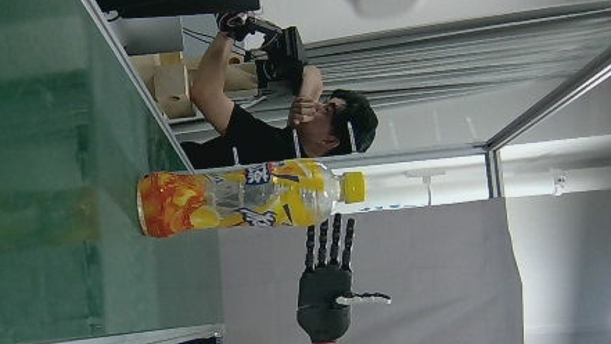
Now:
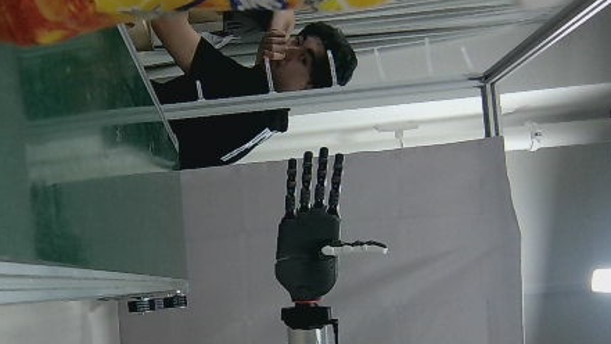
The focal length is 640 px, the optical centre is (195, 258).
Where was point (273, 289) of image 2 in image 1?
[296, 332]
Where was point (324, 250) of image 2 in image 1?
[338, 300]
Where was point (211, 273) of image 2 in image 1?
[244, 316]
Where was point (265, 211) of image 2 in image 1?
[292, 262]
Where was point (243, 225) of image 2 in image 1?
[272, 274]
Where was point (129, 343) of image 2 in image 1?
out of view
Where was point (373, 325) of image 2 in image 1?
out of view
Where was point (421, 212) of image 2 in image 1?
[431, 264]
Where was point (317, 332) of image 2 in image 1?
out of view
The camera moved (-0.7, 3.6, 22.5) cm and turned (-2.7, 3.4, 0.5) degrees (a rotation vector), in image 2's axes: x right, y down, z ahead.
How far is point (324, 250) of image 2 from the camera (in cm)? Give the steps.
In image 1: (338, 300)
Lens distortion: small
Without the rotation = (338, 300) rotated by (2.7, -3.4, -0.5) degrees = (299, 268)
Disparity in x = 299 − 324 = -25 px
Pixels from centre = 299 − 195 = 104 px
Depth = (focal length × move right − pixels from centre × move ahead) ÷ disparity = (640 × (-0.7) − 104 × 22.5) ÷ (-25) = (-448 − 2340) ÷ (-25) = -2788 ÷ (-25) = 111.5 cm
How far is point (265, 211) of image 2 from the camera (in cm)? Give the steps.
In image 1: (292, 262)
Lens distortion: small
Without the rotation = (292, 262) rotated by (2.7, -3.4, -0.5) degrees = (253, 231)
Disparity in y = 231 − 211 = 20 px
Pixels from centre = 231 − 258 = -27 px
Depth = (focal length × move down − pixels from centre × move ahead) ÷ disparity = (640 × 3.6 − (-27) × 22.5) ÷ 20 = (2304 − (-607.5)) ÷ 20 = 2911.5 ÷ 20 = 145.6 cm
